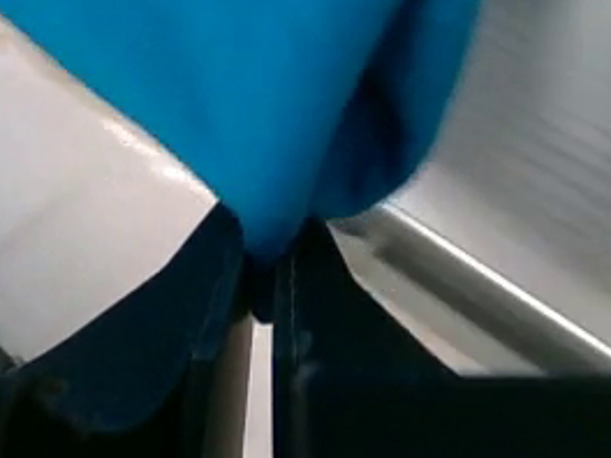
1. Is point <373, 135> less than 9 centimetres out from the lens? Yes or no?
no
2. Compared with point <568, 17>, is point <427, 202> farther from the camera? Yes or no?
yes
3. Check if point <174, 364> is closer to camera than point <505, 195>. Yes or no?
yes
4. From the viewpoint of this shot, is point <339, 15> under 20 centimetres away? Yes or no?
yes
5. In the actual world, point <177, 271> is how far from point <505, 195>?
approximately 7.3 centimetres
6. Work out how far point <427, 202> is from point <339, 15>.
approximately 5.7 centimetres
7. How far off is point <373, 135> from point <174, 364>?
approximately 7.3 centimetres
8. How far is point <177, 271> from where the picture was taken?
approximately 10.9 centimetres
